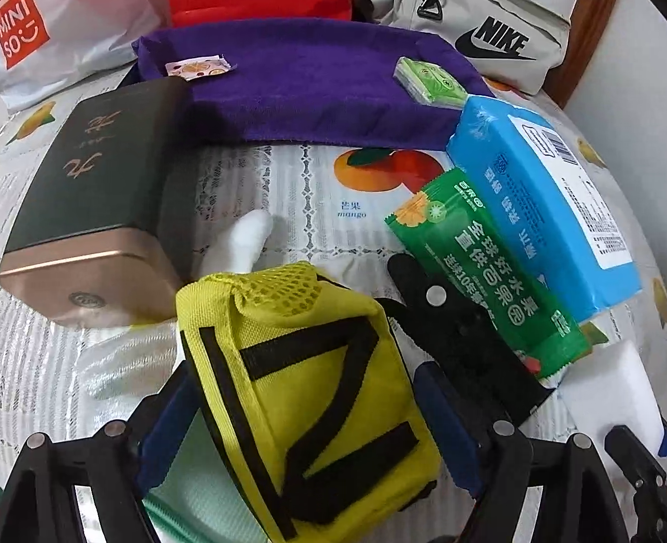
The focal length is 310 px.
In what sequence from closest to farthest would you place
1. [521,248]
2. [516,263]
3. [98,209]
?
[98,209] < [516,263] < [521,248]

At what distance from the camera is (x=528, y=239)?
0.150 meters

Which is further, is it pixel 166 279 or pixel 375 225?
pixel 375 225

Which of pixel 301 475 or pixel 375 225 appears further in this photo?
pixel 375 225

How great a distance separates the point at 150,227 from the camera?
0.289 feet

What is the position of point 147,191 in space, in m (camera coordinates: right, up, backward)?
(-0.065, 0.029, -0.091)

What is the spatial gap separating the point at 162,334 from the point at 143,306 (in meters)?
0.016

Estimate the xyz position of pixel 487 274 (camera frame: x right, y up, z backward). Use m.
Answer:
(0.079, -0.001, -0.144)

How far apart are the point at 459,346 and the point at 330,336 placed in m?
0.074

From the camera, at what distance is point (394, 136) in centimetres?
19.8

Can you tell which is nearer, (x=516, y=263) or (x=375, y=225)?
(x=516, y=263)

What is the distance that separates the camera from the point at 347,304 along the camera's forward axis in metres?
0.105

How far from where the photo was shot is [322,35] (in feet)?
0.916

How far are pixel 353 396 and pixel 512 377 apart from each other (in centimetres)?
9.0

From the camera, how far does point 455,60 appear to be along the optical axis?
10.23 inches

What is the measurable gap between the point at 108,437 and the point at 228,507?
0.065 m

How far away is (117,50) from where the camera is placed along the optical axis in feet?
0.712

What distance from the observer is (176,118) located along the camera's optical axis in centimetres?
11.7

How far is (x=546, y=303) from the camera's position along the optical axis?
12.7cm

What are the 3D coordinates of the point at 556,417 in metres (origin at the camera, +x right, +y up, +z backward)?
(0.135, -0.083, -0.131)

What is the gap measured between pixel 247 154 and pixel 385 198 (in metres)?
0.093

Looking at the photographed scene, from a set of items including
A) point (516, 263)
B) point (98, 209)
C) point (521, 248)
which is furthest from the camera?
point (521, 248)
